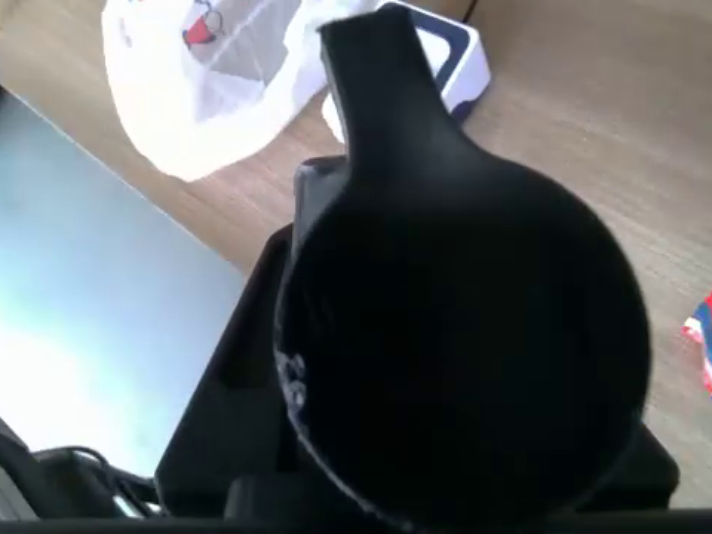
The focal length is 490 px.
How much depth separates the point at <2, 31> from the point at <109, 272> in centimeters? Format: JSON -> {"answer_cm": 82.4}
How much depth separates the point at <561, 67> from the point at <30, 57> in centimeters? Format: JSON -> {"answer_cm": 23.7}
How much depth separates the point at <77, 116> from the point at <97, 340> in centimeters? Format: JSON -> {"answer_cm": 88.5}
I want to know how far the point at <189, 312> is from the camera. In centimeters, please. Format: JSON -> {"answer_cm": 136.0}
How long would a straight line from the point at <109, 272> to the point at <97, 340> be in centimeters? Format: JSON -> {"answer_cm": 21.5}
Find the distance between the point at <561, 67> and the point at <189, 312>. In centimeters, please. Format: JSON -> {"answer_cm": 119.7}
